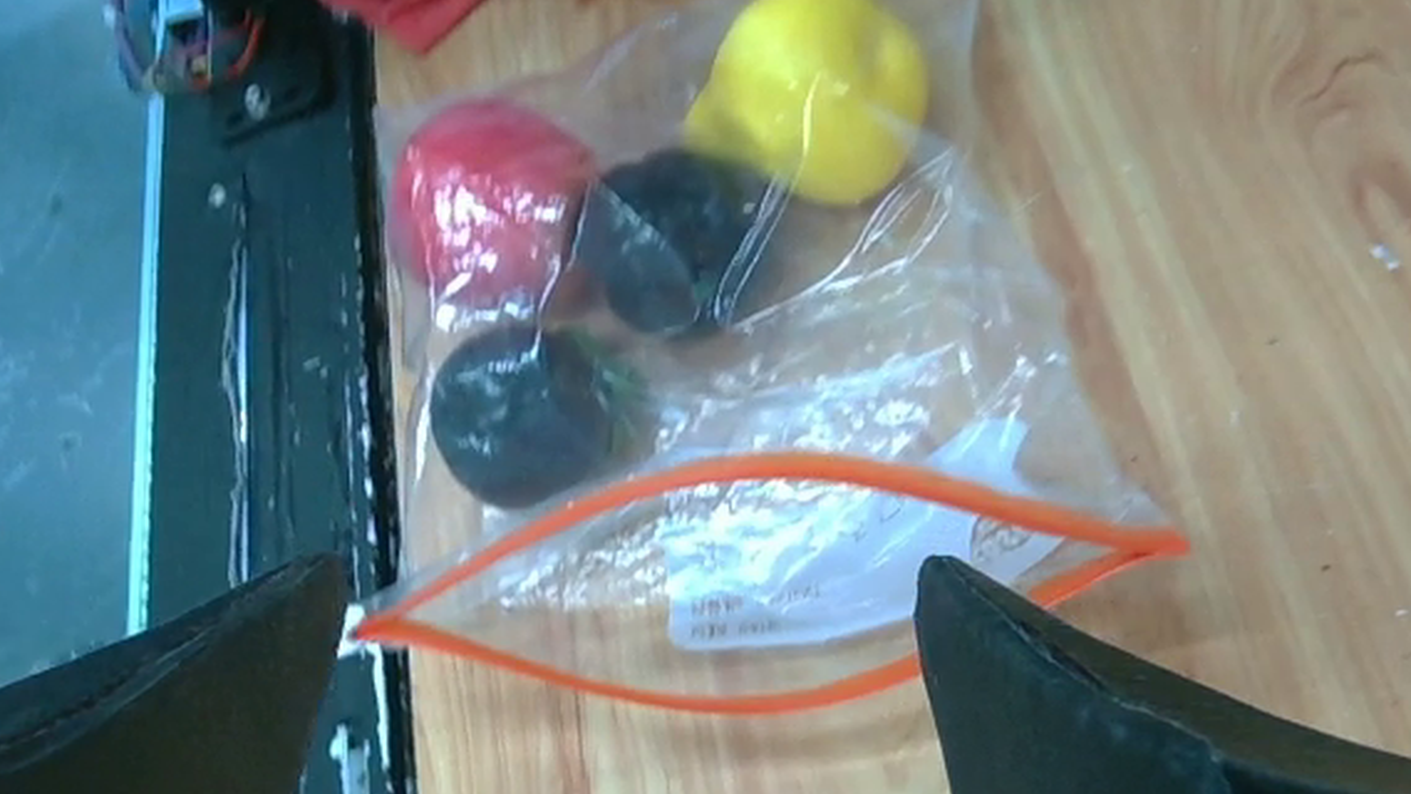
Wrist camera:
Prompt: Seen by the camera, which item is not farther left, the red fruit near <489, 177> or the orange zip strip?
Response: the orange zip strip

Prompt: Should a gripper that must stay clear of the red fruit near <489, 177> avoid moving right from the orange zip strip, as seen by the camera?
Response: no

